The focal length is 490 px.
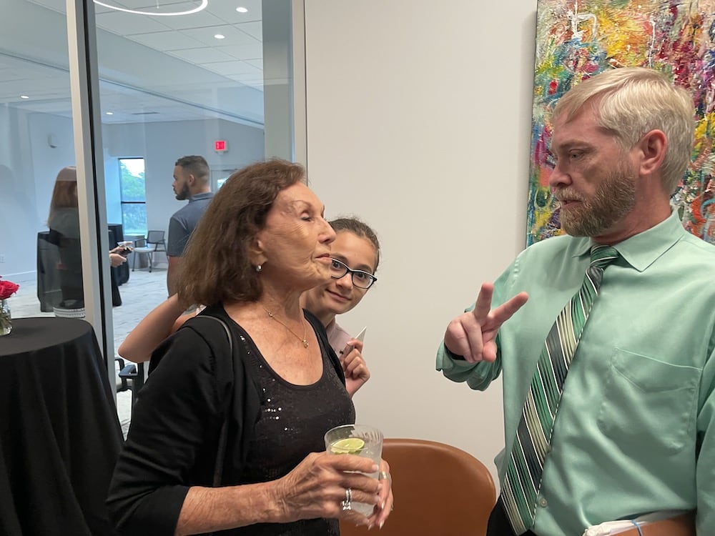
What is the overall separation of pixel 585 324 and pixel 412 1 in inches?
65.7

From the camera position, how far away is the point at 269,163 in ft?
3.87

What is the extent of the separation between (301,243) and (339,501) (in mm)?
531

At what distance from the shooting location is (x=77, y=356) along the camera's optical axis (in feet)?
6.89

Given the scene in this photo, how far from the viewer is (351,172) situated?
2311mm

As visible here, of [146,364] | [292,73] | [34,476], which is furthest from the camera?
[146,364]

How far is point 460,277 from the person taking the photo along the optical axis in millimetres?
2201

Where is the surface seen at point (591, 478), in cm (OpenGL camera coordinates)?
(50, -45, -106)

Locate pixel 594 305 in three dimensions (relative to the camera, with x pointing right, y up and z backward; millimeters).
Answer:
(536, -85, -1111)

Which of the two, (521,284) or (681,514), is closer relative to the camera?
(681,514)

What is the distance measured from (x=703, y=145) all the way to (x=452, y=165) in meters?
0.92

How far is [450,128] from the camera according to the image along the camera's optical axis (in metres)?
2.14

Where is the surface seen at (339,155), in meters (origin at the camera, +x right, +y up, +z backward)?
(-0.09, 0.53, -2.32)

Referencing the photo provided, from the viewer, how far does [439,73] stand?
2137mm

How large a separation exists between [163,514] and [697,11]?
224 cm

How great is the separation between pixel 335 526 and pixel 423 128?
1.64m

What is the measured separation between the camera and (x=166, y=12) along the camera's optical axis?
2955 mm

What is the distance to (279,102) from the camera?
2.52 meters

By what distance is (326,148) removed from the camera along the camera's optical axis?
2336 mm

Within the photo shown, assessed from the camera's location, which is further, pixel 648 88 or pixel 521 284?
pixel 521 284

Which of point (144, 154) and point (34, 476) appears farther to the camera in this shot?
point (144, 154)

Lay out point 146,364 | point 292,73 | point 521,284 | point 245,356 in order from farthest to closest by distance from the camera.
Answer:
point 146,364, point 292,73, point 521,284, point 245,356

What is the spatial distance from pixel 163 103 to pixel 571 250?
2.69 meters
